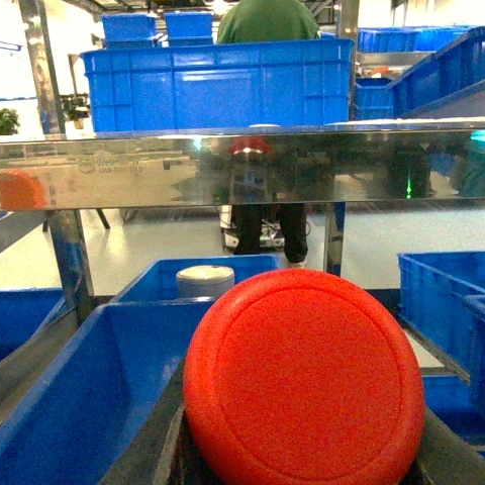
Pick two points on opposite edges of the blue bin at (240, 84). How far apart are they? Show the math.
Physical size ≈ 40.1 cm
Edges: (91, 90), (349, 81)
Apparent size = √((349 − 91)² + (90 − 81)²) = 258 px
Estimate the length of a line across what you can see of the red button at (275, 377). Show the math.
Physical size ≈ 3.8 cm
Edges: (185, 377), (420, 377)
Apparent size = 420 − 185 = 235 px
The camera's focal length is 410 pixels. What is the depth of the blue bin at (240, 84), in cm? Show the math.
Depth = focal length × physical size ÷ apparent size = 410 × 40.1 ÷ 258 = 63.7 cm
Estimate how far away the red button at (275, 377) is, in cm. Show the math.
Depth = focal length × physical size ÷ apparent size = 410 × 3.8 ÷ 235 = 6.6 cm
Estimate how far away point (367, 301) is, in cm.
6.9
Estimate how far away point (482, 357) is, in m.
0.600
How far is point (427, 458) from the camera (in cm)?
6.1
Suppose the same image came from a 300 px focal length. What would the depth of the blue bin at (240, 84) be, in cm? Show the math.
Depth = focal length × physical size ÷ apparent size = 300 × 40.1 ÷ 258 = 46.6 cm
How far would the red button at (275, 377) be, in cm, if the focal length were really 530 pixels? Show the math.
Depth = focal length × physical size ÷ apparent size = 530 × 3.8 ÷ 235 = 8.6 cm
